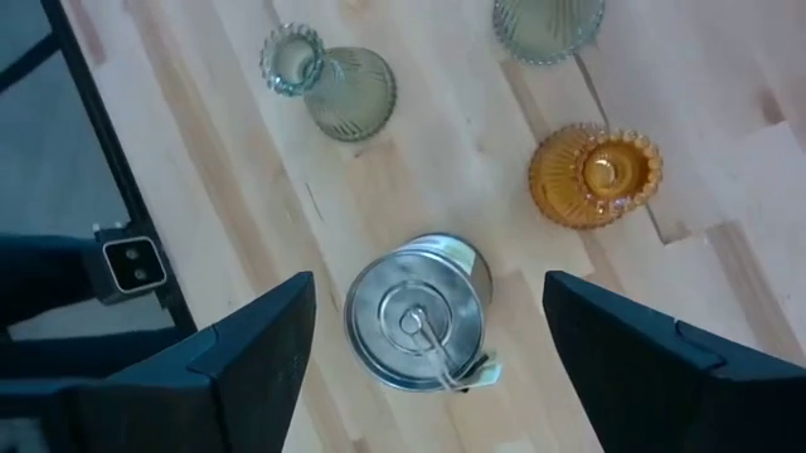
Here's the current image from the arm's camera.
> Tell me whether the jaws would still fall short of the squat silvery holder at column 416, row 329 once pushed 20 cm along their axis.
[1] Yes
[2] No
[2]
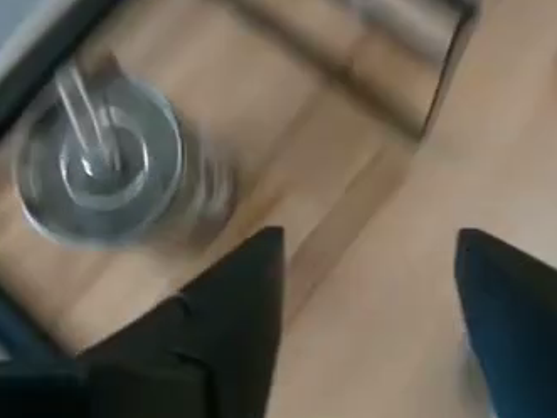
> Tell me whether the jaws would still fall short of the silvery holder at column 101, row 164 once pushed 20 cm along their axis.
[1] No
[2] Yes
[1]
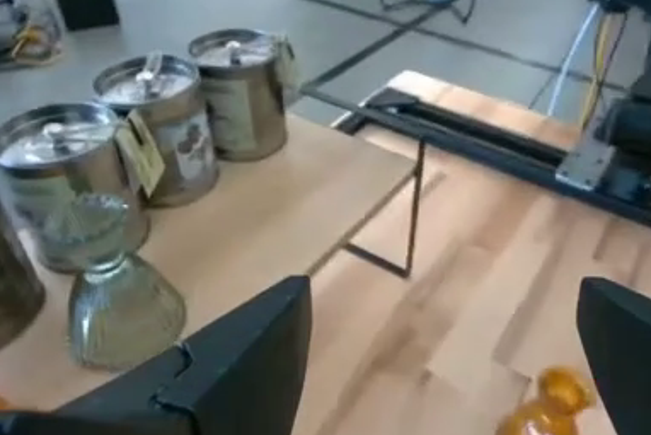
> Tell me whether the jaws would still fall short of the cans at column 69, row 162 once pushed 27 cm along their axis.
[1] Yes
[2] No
[2]
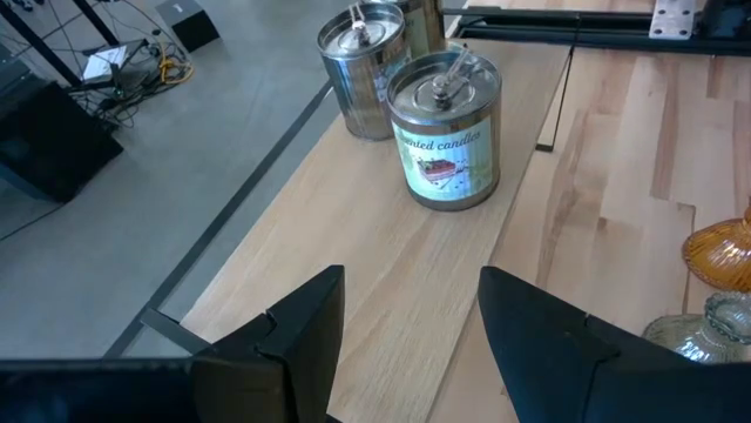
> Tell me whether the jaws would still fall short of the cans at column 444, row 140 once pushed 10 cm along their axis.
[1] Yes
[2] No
[1]
